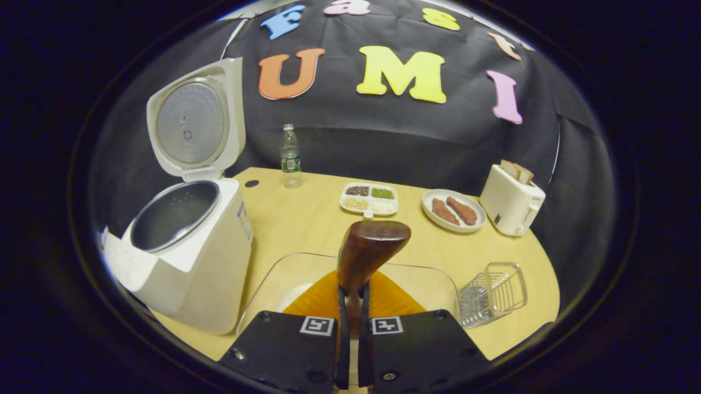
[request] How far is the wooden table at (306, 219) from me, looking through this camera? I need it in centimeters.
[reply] 39.3 centimeters
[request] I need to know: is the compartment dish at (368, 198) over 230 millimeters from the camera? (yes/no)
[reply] yes
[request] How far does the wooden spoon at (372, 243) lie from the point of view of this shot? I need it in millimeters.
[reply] 74 millimeters
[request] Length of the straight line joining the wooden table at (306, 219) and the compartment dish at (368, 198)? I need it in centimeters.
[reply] 17.9 centimeters
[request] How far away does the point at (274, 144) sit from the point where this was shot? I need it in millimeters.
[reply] 672 millimeters
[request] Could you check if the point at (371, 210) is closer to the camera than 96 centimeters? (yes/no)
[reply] yes
